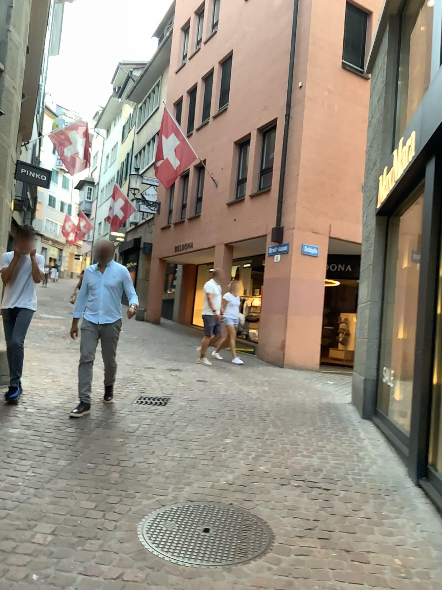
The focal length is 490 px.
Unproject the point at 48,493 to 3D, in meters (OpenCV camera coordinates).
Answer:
(-1.04, 1.24, 2.98)

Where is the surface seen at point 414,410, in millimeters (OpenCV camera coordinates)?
(1398, 874, 3533)

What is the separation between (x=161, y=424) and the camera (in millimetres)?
4676

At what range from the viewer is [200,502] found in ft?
9.84

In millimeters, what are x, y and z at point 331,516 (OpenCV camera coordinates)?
(663, 1353, 2922)

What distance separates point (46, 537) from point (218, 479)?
1274mm

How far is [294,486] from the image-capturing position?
11.0 ft

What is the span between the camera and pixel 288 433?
4.73 m

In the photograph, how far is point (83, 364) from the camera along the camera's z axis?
186 inches

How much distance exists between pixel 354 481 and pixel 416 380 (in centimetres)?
85

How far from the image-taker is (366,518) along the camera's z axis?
9.55ft

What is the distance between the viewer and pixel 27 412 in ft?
15.1

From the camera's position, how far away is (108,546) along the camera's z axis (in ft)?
7.98

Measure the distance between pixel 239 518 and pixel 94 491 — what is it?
3.04ft

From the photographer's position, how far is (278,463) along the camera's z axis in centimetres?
383
